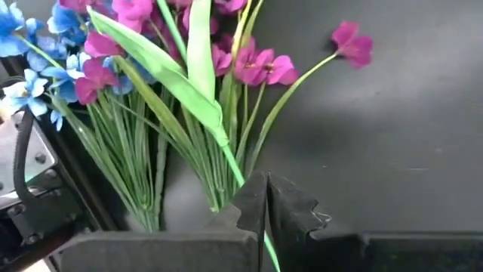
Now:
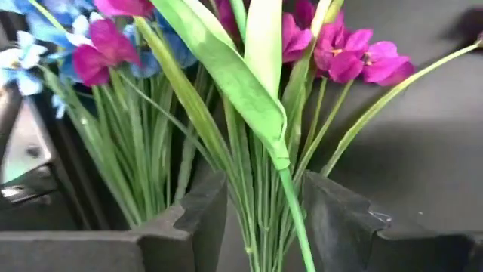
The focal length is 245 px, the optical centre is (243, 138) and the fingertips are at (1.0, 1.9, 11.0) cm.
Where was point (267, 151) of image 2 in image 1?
[213, 135]
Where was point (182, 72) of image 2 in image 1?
[150, 88]
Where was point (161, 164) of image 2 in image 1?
[143, 156]
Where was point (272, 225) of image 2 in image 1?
[226, 186]
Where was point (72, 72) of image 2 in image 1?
[68, 96]
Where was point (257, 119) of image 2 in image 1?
[202, 115]
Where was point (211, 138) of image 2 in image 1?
[176, 132]
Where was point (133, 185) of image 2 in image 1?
[123, 174]
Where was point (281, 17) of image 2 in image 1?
[210, 48]
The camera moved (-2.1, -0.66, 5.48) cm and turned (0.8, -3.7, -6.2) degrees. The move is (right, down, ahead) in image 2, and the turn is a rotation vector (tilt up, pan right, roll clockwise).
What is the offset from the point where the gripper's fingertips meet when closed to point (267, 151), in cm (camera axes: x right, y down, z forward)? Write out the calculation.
Same point in image 1: (213, 135)
Lens distortion: small
Without the rotation = (213, 135) rotated by (-0.8, 3.7, 6.2) degrees = (229, 136)
Disparity in x = 229 - 267 = -38 px
Pixels from centre = 229 - 243 = -14 px
Depth = (focal length * move right - pixels from centre * move ahead) / disparity = (245 * (-2.1) - (-14) * 5.48) / (-38) = (-514.5 - (-76.72)) / (-38) = -437.78 / (-38) = 11.5 cm
Right of the camera = (x - centre x) * depth / focal length = (267 - 243) * 11.5 / 245 = 1.1 cm
Down from the camera = (y - centre y) * depth / focal length = (151 - 138) * 11.5 / 245 = 0.6 cm
Offset = (right, down, depth) - fingertips = (1.1, 0.6, 11.5) - (1.0, 1.9, 11.0) = (0.1, -1.3, 0.5) cm
Between the fingers? maybe
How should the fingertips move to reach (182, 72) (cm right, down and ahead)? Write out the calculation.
Same point in image 1: (150, 88)
Lens distortion: small, but the parallax is too slight for a reliable depth
Estimated depth ≈ 11.5 cm
Right of the camera = (x - centre x) * depth / focal length = (182 - 243) * 11.5 / 245 = -2.9 cm
Down from the camera = (y - centre y) * depth / focal length = (72 - 138) * 11.5 / 245 = -3.1 cm
Offset = (right, down, depth) - fingertips = (-2.9, -3.1, 11.5) - (1.0, 1.9, 11.0) = (-3.9, -5.0, 0.5) cm
Between the fingers? no
